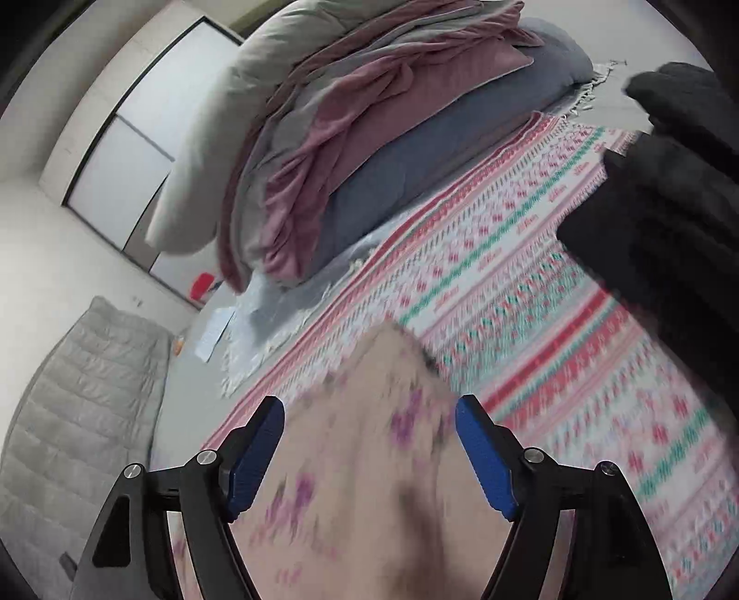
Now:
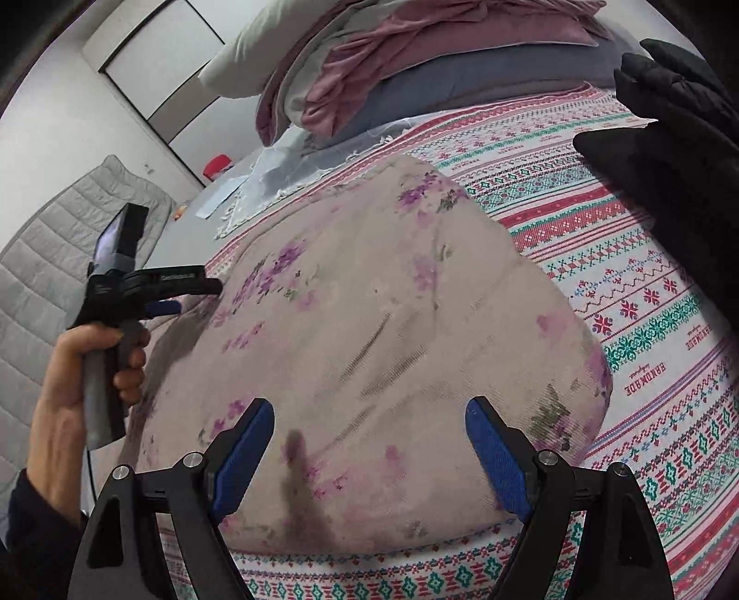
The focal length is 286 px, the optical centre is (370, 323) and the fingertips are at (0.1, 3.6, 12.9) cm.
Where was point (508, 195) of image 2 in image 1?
[501, 348]
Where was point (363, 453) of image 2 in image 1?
out of view
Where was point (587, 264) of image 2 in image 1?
[593, 419]
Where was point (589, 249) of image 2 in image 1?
[593, 397]
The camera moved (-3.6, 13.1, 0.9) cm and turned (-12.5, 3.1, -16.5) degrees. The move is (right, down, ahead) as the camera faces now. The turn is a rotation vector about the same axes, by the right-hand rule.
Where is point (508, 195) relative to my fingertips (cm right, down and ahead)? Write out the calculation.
Same point in image 1: (501, 348)
Lens distortion: too large to triangulate
Estimated depth ≈ 25.2 cm
Right of the camera ≈ 14.4 cm
Down from the camera ≈ -13.5 cm
From the fingertips = (right, down, depth) − fingertips = (14.4, -13.5, 25.2) − (0.1, 3.6, 12.9) = (14.3, -17.1, 12.3) cm
Between the fingers? no
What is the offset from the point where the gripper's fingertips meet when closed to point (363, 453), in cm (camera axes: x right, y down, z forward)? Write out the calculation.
Same point in image 1: out of view, so can't triangulate
Estimated depth ≈ 11.9 cm
Right of the camera ≈ -0.3 cm
Down from the camera ≈ 5.9 cm
From the fingertips = (right, down, depth) − fingertips = (-0.3, 5.9, 11.9) − (0.1, 3.6, 12.9) = (-0.4, 2.3, -1.0) cm
Between the fingers? no
